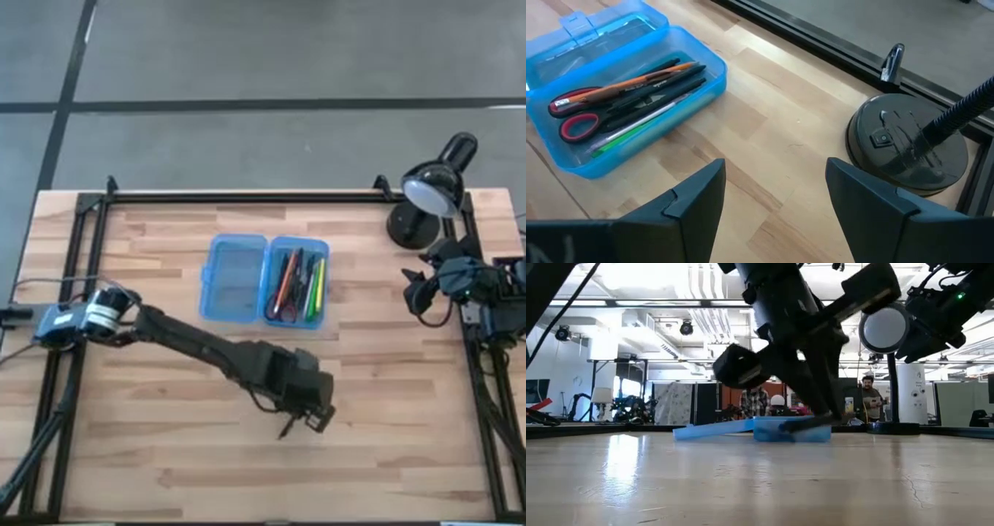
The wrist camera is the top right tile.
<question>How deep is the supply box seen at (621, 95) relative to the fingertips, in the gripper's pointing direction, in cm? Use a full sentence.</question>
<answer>Only counting the approach direction, the supply box seen at (621, 95) is forward of the fingertip plane by 20.7 cm.</answer>
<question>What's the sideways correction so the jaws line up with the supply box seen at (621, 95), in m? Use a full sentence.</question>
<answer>Measured sideways from the fingers, the position of the supply box seen at (621, 95) is 0.188 m to the left.</answer>
